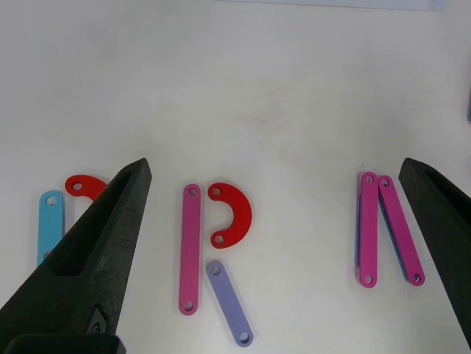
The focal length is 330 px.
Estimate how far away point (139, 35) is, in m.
0.386
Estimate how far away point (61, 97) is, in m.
0.350
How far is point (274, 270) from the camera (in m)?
0.350
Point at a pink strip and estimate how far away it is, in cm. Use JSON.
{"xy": [192, 196], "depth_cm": 34.5}
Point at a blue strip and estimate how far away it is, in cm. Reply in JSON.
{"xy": [51, 201], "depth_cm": 31.5}
